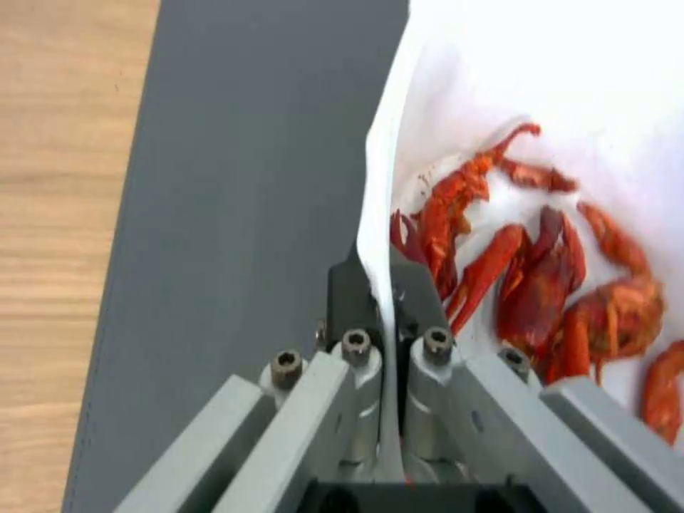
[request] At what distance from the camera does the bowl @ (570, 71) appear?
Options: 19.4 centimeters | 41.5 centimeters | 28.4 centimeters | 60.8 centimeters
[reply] 19.4 centimeters
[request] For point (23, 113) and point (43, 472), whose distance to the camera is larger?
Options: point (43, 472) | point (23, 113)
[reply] point (23, 113)
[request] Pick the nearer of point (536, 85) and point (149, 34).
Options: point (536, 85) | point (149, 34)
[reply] point (536, 85)
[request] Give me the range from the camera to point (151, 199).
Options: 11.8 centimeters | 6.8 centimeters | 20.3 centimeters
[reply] 20.3 centimeters
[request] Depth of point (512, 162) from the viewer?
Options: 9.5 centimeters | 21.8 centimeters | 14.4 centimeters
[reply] 21.8 centimeters
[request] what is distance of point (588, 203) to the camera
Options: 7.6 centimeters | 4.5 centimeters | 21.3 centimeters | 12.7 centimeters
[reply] 21.3 centimeters
